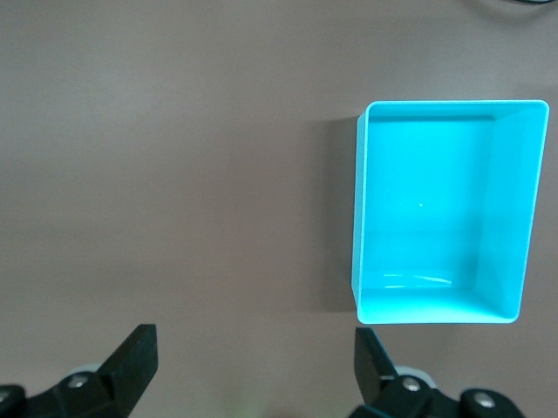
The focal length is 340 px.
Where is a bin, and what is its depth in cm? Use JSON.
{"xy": [357, 219], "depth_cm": 52.8}
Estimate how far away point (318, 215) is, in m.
0.575
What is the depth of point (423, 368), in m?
0.632
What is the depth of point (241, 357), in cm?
63.3
